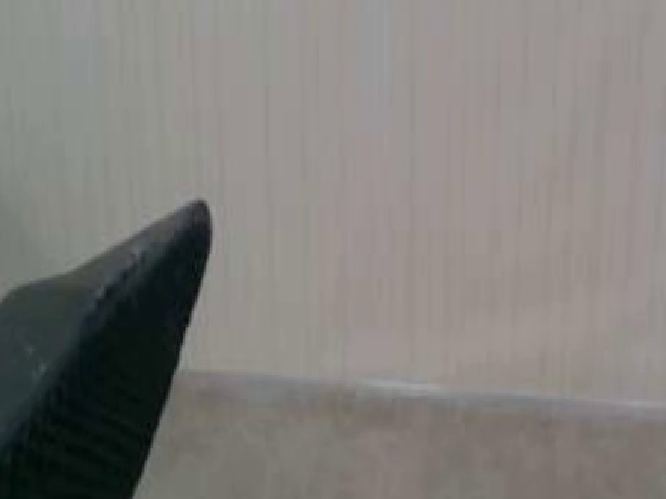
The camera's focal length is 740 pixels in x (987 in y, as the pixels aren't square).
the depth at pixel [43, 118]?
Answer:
around 1078 mm
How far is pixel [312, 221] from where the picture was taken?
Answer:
around 1022 mm
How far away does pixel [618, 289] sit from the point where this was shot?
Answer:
around 941 mm
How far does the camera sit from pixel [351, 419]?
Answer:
around 999 mm
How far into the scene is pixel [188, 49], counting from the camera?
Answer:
around 1002 mm
